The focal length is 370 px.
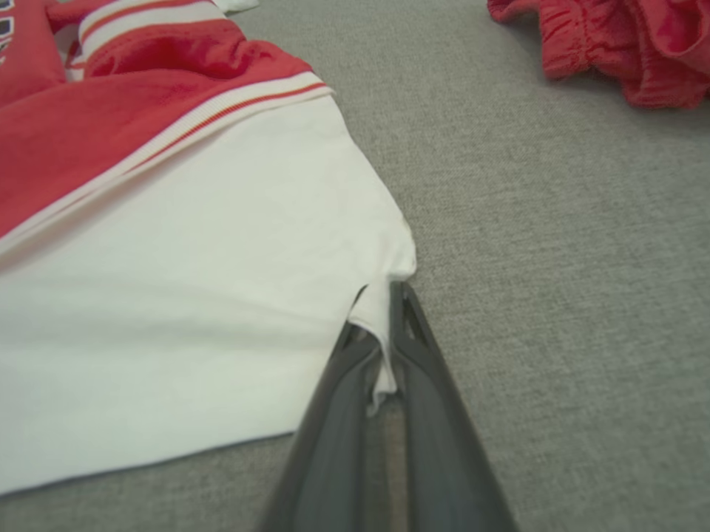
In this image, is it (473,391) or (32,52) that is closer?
(473,391)

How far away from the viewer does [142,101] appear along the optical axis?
142 mm

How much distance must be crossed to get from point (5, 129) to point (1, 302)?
0.213ft

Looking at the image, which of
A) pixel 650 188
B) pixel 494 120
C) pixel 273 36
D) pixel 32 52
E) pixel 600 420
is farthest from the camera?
pixel 273 36

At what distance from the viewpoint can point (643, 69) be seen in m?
0.127

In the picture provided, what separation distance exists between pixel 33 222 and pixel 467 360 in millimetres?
141

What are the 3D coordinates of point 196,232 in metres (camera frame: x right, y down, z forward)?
(-0.050, -0.011, 0.117)

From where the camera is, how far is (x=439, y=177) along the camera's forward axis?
0.412ft

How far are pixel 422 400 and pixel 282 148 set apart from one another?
104mm

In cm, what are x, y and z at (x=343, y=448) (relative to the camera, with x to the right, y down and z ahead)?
(-0.2, 3.1, 6.1)

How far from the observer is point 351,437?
0.207 feet

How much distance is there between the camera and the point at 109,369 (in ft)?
0.318

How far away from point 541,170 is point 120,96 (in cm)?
15.9

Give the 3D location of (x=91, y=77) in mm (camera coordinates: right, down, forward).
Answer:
(-104, -74, 143)

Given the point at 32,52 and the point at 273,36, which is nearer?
the point at 32,52

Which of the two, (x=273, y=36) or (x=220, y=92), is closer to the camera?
(x=220, y=92)

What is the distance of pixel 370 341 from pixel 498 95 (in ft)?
0.413

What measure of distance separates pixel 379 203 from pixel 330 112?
5.2 cm

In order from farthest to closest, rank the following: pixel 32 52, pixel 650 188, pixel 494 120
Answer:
pixel 32 52 → pixel 494 120 → pixel 650 188

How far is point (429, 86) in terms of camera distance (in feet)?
0.521

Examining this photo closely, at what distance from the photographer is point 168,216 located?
0.398 feet

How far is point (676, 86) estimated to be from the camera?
12.2 cm

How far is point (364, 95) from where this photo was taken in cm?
15.8
